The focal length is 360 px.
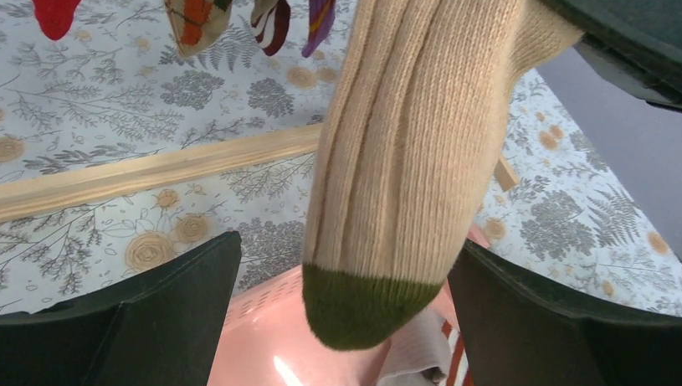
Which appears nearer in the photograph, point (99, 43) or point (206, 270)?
point (206, 270)

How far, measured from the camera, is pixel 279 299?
1.055 feet

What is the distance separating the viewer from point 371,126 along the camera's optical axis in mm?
86

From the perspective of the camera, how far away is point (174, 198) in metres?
0.353

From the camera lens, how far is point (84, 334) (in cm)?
6.2

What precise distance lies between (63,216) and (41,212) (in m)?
0.015

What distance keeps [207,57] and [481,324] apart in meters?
0.451

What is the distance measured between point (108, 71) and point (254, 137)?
187 millimetres

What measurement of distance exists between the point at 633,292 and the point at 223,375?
0.557 m

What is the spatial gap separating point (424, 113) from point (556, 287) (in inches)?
2.15

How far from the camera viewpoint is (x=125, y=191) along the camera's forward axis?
0.331 m

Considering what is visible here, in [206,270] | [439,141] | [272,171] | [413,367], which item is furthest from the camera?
[272,171]

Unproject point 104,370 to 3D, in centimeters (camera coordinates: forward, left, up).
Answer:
(6.7, 4.4, -3.3)

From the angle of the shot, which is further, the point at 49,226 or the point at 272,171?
the point at 272,171

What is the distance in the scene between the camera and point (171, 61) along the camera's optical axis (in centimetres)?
42.7

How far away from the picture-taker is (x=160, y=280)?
9.3 centimetres

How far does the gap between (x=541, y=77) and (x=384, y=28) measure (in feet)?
2.450

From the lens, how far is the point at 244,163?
381mm

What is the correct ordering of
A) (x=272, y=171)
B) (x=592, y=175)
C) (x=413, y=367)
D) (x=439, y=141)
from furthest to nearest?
(x=592, y=175)
(x=272, y=171)
(x=413, y=367)
(x=439, y=141)

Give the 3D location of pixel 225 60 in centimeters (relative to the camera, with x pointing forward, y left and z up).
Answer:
(45.5, 14.6, 16.7)

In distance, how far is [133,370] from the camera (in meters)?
0.076

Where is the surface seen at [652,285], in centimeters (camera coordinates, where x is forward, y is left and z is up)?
(51.9, -46.3, -13.8)

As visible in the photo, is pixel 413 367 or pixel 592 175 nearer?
pixel 413 367
